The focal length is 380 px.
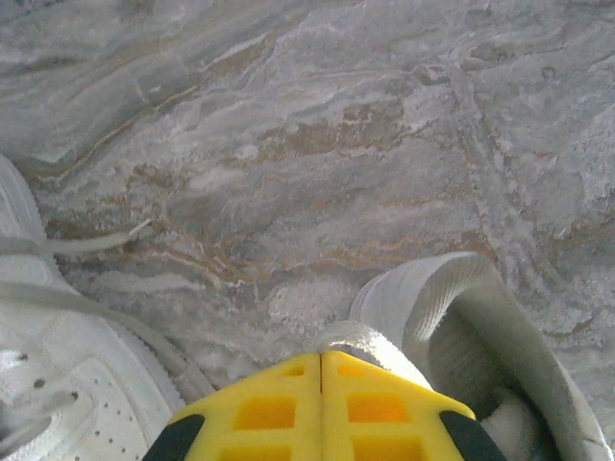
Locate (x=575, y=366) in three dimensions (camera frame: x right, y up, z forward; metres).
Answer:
(0.180, -0.093, 0.255)

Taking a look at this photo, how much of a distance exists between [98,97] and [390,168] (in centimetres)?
22.7

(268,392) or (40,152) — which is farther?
(40,152)

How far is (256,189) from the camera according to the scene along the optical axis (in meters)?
0.271

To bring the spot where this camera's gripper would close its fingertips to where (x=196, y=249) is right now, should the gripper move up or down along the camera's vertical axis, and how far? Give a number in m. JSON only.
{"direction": "up", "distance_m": 0.023}

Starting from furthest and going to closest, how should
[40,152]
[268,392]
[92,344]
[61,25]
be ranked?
[61,25]
[40,152]
[92,344]
[268,392]

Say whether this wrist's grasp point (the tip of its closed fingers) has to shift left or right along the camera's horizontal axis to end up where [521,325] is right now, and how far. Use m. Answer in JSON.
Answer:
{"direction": "right", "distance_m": 0.095}

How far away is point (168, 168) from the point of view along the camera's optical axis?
0.887 ft

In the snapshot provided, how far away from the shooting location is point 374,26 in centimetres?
32.1

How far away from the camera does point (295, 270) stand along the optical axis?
0.846ft

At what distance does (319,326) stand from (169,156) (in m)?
0.161

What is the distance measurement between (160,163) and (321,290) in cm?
14.6

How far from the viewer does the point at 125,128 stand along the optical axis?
0.907ft

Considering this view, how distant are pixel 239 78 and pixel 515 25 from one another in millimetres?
250

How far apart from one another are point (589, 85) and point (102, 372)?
41.6 centimetres

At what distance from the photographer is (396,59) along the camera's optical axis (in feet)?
1.026

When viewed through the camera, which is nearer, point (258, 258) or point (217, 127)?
point (258, 258)

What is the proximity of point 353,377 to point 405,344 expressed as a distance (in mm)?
85

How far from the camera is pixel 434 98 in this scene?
305mm

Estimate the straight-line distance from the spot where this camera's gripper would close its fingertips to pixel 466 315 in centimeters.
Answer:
12.3

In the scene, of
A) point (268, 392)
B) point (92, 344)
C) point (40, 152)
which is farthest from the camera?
point (40, 152)

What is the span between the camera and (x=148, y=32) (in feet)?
0.988

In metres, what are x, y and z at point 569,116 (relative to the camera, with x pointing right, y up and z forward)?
(0.214, 0.095, 0.311)

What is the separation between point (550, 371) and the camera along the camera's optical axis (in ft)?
0.543

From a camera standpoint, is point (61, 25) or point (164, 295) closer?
point (164, 295)

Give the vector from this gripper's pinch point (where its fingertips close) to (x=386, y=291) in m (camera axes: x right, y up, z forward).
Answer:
(0.035, 0.006, 0.091)

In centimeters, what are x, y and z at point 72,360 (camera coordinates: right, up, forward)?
(-11.2, -6.0, 17.4)
